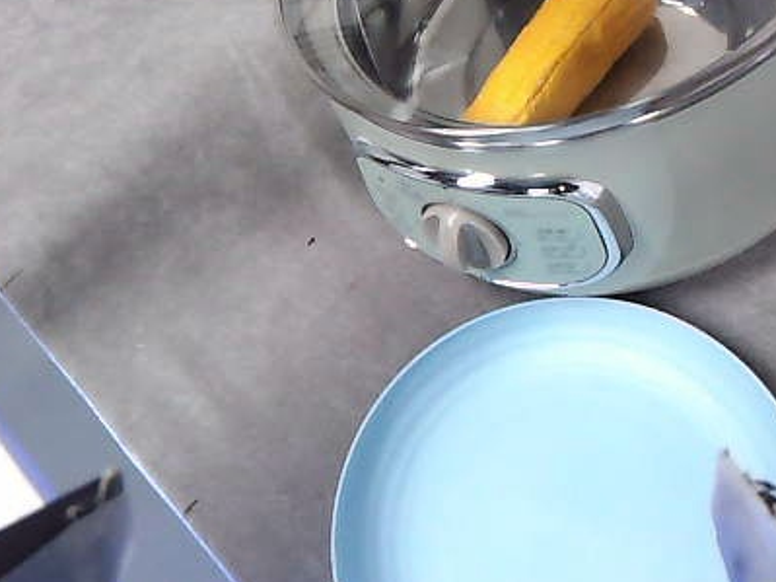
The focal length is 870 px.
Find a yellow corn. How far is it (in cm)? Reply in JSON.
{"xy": [566, 37], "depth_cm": 38.3}
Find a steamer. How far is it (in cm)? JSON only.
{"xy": [724, 193], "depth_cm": 33.8}
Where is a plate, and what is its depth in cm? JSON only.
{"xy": [568, 526], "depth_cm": 37.5}
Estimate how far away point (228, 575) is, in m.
0.43
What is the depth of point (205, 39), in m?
0.60
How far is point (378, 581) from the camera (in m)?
0.39
